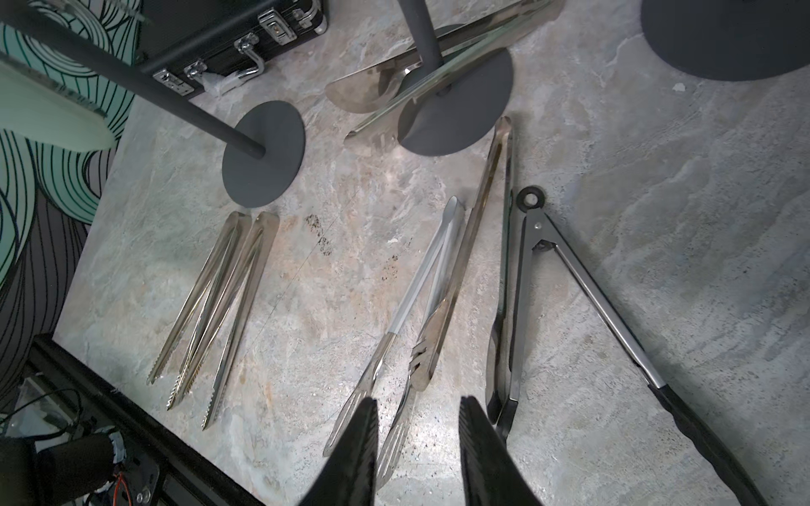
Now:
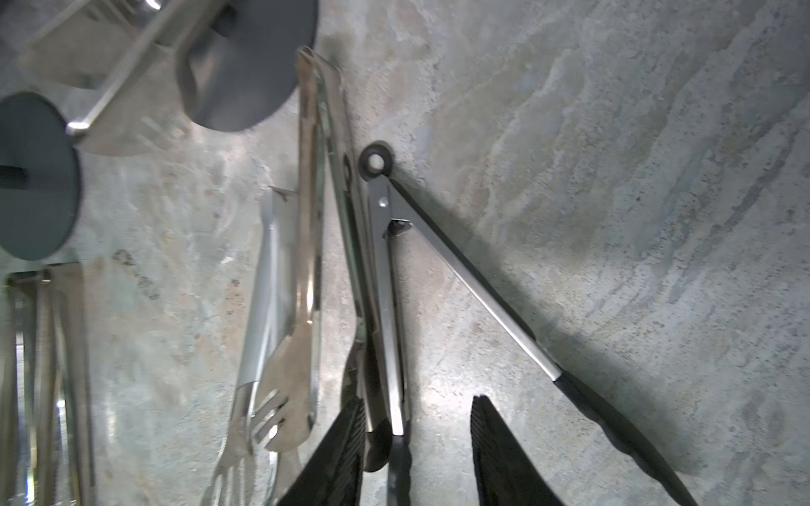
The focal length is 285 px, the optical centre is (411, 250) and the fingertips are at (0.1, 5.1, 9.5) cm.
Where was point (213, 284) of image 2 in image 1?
[376, 255]
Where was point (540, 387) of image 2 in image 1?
[636, 402]
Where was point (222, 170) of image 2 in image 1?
[408, 179]
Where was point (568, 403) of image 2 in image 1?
[662, 420]
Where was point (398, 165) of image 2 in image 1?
[547, 205]
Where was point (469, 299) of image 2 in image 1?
[585, 315]
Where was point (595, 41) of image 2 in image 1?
[721, 155]
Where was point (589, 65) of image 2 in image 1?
[715, 169]
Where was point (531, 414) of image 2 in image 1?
[624, 422]
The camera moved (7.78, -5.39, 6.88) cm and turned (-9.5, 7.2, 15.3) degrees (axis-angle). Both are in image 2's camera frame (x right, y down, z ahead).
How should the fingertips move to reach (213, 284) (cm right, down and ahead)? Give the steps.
In image 1: (376, 255)
Lens distortion: small
With the camera's turn undone = (376, 255) rotated by (9.5, -7.2, -15.3) degrees = (335, 222)
Parallax in x = 335 − 213 = 122 px
Pixels from centre = 335 − 411 = -76 px
Depth = (focal length × move right − pixels from centre × move ahead) ÷ parallax = (285 × 7.78 − (-76) × 6.88) ÷ 122 = (2217.3 − (-522.88)) ÷ 122 = 2740.18 ÷ 122 = 22.5 cm
Right of the camera ≈ -15.8 cm
Down from the camera ≈ 2.5 cm
From the fingertips = (right, down, depth) − fingertips = (-15.8, 2.5, 22.5) − (0.1, 5.1, 9.5) = (-15.9, -2.6, 13.0) cm
If I closed now, would that point be between the fingertips? no
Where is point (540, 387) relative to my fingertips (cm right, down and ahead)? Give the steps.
In image 1: (636, 402)
Lens distortion: small
With the camera's turn undone = (636, 402) rotated by (9.5, -7.2, -15.3) degrees = (595, 286)
Parallax in y = 286 − 387 = -101 px
Pixels from centre = 286 − 250 = 36 px
Depth = (focal length × move down − pixels from centre × move ahead) ÷ parallax = (285 × (-5.39) − 36 × 6.88) ÷ (-101) = (-1536.15 − 247.68) ÷ (-101) = -1783.83 ÷ (-101) = 17.7 cm
Right of the camera ≈ 8.0 cm
Down from the camera ≈ 8.0 cm
From the fingertips = (right, down, depth) − fingertips = (8.0, 8.0, 17.7) − (0.1, 5.1, 9.5) = (7.9, 2.9, 8.2) cm
If I closed now, would that point be between the fingertips? no
